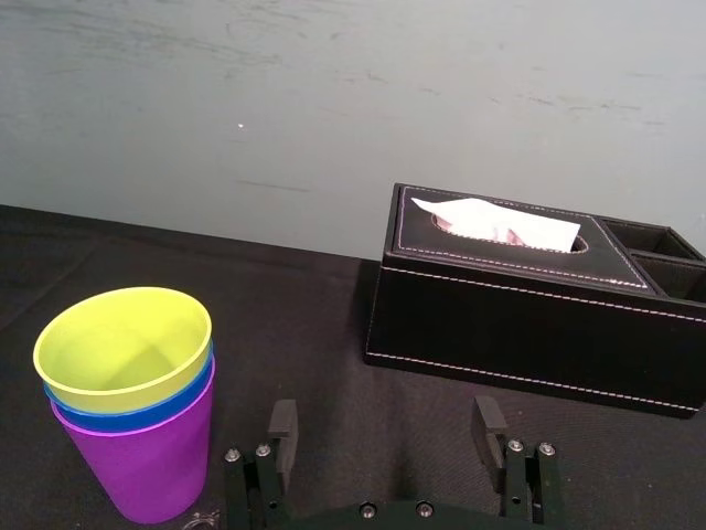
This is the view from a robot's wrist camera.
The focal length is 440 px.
measured depth of the purple cup at column 143, row 446: 6.6 inches.
front-most of the black leather tissue box at column 530, row 299, the spot at column 232, row 245: The black leather tissue box at column 530, row 299.
camera range to the spot at column 150, row 267: 15.4 inches.
distance the purple cup at column 143, row 446 to the yellow-green cup at column 125, row 346: 2.2 inches.
the spot at column 623, row 54 distance to camera: 21.4 inches.
the black leather tissue box at column 530, row 299 to the spot at column 232, row 245 straight line: 11.4 inches.
depth reading for the yellow-green cup at column 125, row 346: 8.1 inches.
